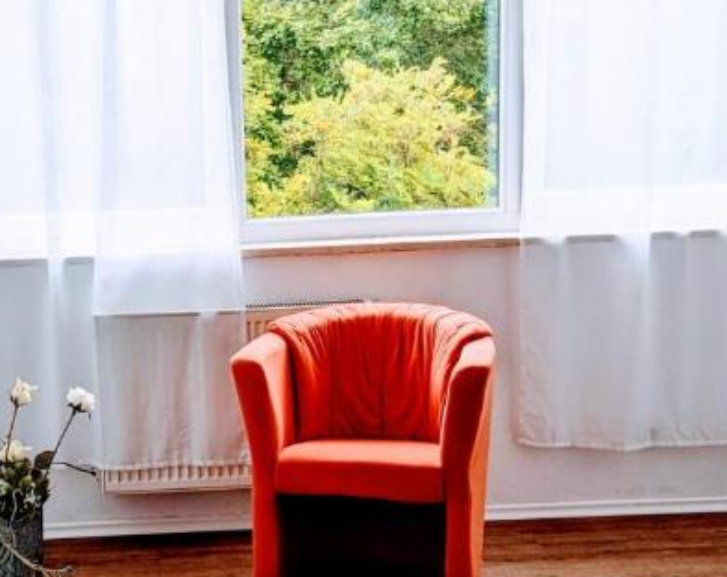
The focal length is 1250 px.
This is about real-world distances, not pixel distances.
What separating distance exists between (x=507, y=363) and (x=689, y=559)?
82cm

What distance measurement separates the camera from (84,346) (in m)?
3.91

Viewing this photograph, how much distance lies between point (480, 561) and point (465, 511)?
0.82 feet

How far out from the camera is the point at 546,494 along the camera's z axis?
13.9 ft

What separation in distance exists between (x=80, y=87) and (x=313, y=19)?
81 centimetres

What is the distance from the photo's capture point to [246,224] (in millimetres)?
4100

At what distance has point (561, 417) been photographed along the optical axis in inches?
162

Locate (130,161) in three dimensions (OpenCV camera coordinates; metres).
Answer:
(-0.72, -0.39, 3.79)

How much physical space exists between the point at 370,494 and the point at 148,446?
2.93 feet

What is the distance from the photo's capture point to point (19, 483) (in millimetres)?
3183

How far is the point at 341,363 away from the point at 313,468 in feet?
1.62

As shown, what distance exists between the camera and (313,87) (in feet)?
13.4

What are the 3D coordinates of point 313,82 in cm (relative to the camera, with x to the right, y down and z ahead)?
(-17, -68, 409)

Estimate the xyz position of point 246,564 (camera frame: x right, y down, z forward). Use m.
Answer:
(-0.36, 0.84, 3.77)

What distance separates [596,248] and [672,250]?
0.24 meters

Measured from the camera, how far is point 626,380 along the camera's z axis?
4.12 m

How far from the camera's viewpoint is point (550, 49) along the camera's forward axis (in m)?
3.94

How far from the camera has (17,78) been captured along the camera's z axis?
373 cm
